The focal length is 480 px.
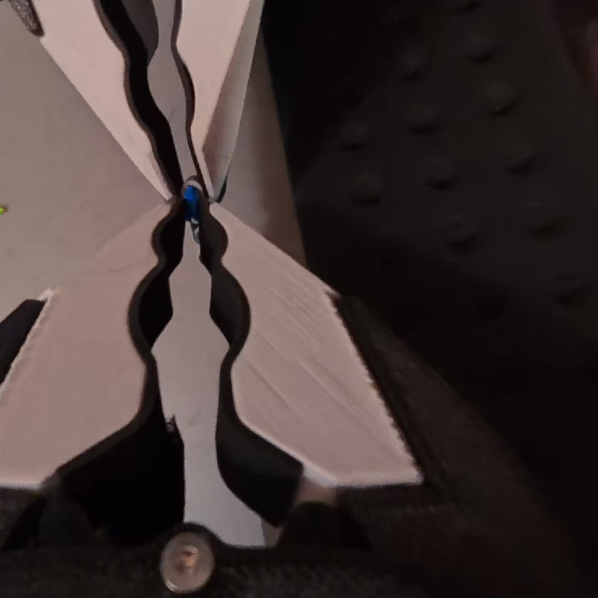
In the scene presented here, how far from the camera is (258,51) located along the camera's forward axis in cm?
20.9

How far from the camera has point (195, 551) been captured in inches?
2.19

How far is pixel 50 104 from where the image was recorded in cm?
21.6

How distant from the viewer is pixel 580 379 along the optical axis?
0.534ft

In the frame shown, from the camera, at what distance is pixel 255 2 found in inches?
4.52

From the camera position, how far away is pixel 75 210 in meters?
0.21

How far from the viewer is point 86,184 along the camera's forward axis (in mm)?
208

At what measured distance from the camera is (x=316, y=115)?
0.18 meters
